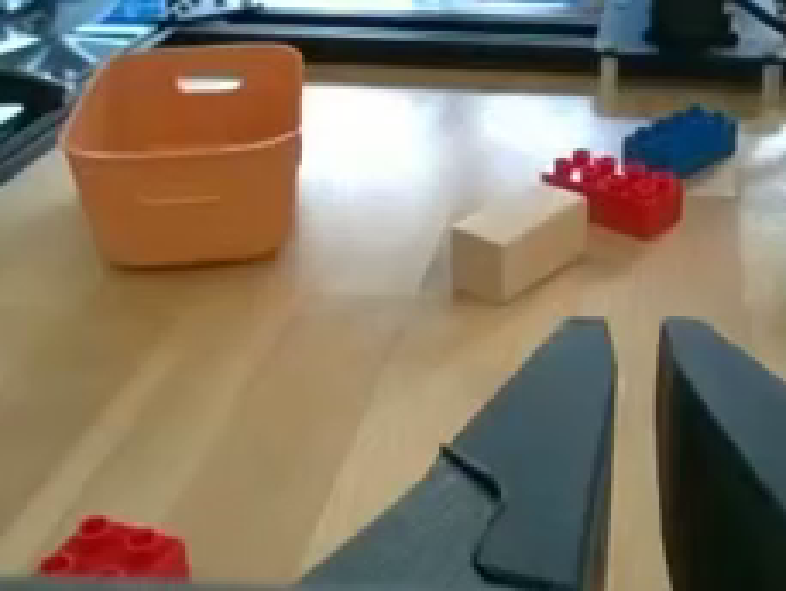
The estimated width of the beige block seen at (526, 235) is 0.038 metres.
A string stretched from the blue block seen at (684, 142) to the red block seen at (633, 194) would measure 0.080 metres.
